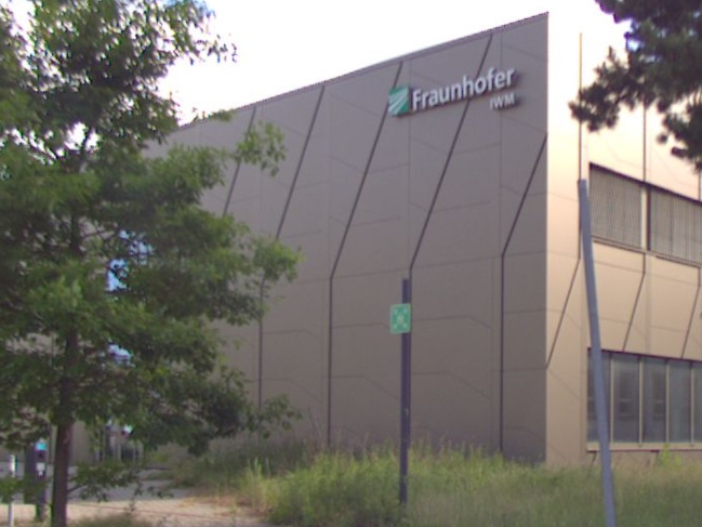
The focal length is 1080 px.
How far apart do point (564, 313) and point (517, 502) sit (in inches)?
283

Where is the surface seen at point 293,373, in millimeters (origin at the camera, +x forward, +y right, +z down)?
(27939, -1466, 2786)

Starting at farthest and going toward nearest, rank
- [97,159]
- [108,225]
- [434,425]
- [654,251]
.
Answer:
1. [654,251]
2. [434,425]
3. [97,159]
4. [108,225]

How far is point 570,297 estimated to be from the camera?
75.5 ft

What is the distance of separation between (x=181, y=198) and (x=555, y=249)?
1297cm

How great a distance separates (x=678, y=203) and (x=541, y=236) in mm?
6076

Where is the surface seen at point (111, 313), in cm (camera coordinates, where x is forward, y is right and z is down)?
(975, -210, 44)

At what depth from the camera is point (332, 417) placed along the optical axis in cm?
2668

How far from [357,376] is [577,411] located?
19.1 feet

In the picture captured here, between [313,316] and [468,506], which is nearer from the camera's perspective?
[468,506]

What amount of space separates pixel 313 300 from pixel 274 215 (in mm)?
2802

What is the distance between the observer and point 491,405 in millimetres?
23079

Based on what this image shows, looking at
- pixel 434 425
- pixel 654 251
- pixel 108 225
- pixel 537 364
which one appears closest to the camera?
pixel 108 225

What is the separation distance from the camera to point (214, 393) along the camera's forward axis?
484 inches

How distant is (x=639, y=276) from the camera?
24818mm

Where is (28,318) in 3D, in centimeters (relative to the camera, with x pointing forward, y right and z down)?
(1072, -310, 53)

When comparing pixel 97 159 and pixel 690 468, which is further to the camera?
pixel 690 468

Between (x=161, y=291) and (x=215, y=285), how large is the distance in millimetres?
559

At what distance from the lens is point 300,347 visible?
1103 inches

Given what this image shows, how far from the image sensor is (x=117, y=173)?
12014mm

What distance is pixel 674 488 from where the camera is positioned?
1915cm

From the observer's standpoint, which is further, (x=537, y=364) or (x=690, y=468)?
(x=690, y=468)

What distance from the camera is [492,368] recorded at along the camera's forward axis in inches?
915
